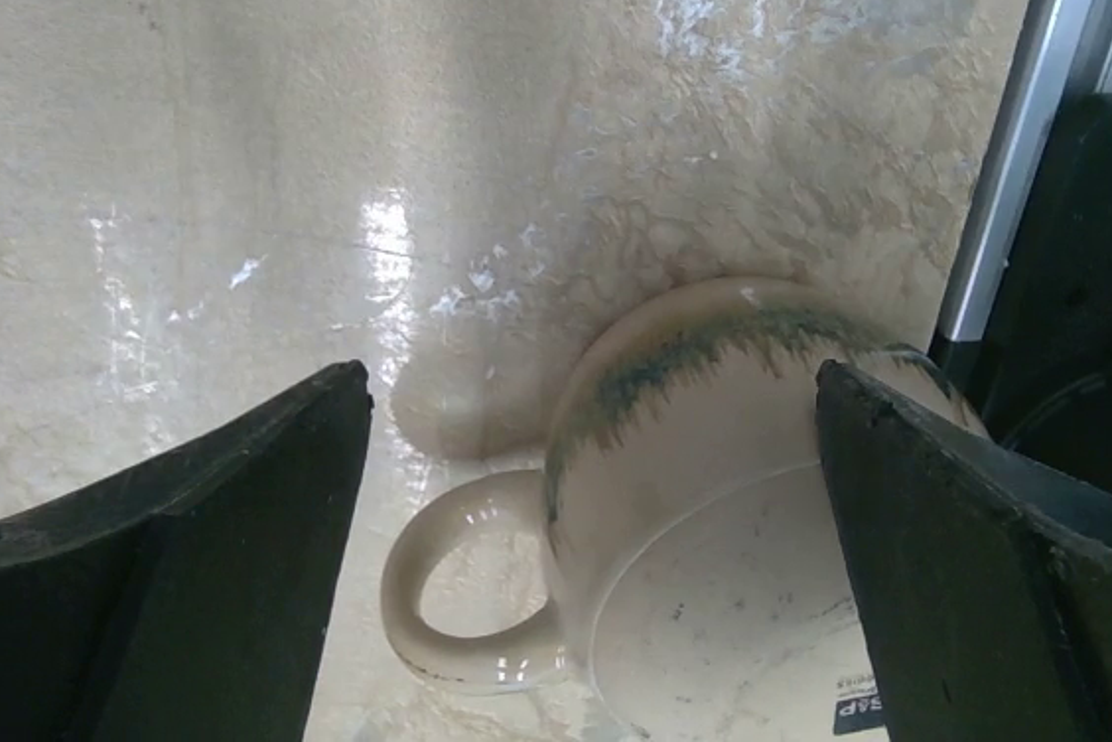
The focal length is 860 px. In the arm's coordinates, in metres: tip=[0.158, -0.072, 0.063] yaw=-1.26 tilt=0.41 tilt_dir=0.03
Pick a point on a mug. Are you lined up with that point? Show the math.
Mug: pixel (696, 614)
Where the gripper would land: (559, 286)
Gap right in the picture: about 0.019 m
Gap up in the picture: about -0.036 m
Picture right, in the arm's axes = (cos(yaw), sin(yaw)) = (cos(-1.26), sin(-1.26)) = (0.306, -0.952)
Picture up, in the arm's axes = (-sin(yaw), cos(yaw)) = (0.952, 0.306)
Move = gap right * picture right + gap up * picture up = 0.019 * (0.306, -0.952) + (-0.036) * (0.952, 0.306) = (-0.028, -0.029) m
New position = tip + move = (0.158, -0.072) + (-0.028, -0.029) = (0.130, -0.101) m
Distance to move = sqrt((-0.028)^2 + (-0.029)^2) = 0.040 m
Lined up (within 0.02 m)? 0.040 >= 0.02, so no
